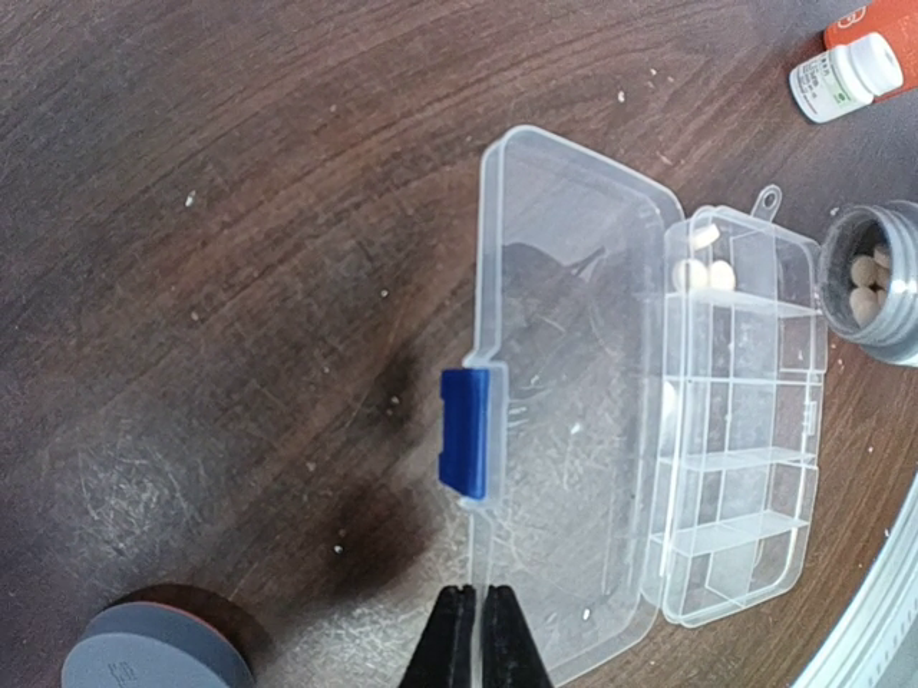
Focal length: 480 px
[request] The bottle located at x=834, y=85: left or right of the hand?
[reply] right
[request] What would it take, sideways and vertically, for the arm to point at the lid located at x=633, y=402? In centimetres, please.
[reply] 4.5 cm right, 2.0 cm up
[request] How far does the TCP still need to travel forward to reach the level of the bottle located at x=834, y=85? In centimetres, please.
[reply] approximately 11.8 cm
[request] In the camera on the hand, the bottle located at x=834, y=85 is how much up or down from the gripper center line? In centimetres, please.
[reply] 13.4 cm up
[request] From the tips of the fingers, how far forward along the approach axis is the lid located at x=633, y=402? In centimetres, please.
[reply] approximately 5.4 cm
